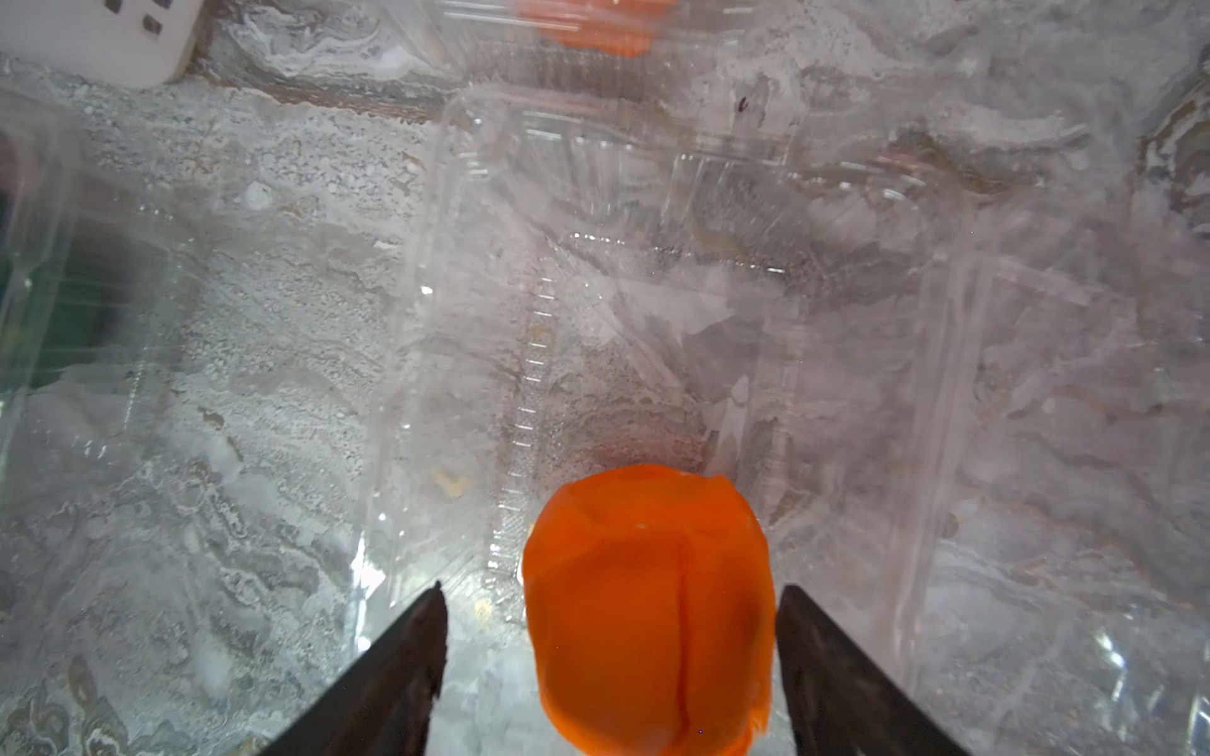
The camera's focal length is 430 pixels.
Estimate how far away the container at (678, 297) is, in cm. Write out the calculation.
Actual size ~ 20.9 cm
Opposite edges: (383, 398), (941, 508)
Apparent size = sqrt((941 - 383)**2 + (508 - 398)**2) = 569 px
Depth = focal length * actual size / apparent size = 430 * 20.9 / 569 = 15.8 cm
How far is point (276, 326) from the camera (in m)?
0.16
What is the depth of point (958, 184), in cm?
15.0
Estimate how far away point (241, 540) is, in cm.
16.6
